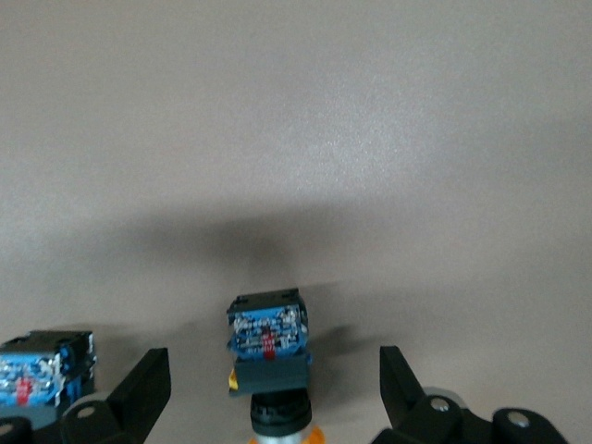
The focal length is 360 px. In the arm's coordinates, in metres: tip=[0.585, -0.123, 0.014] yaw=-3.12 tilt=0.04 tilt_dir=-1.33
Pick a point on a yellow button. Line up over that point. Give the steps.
Yellow button: pixel (233, 380)
Going straight down, the gripper lands at: (274, 353)
Error right in the image ≈ -0.020 m
Error up in the image ≈ -0.015 m
Image right, in the arm's axes = (cos(yaw), sin(yaw)) = (cos(-3.12), sin(-3.12)) = (-1.000, -0.022)
Image up, in the arm's axes = (-sin(yaw), cos(yaw)) = (0.022, -1.000)
Move = error right × image right + error up × image up = -0.020 × (-1.000, -0.022) + (-0.015) × (0.022, -1.000) = (0.020, 0.015) m
Target = tip + move = (0.585, -0.123) + (0.020, 0.015) = (0.605, -0.108) m
Distance to move = √(0.020² + 0.015²) = 0.025 m
Lined up to begin with (within 0.02 m)? 0.025 ≥ 0.02, so no
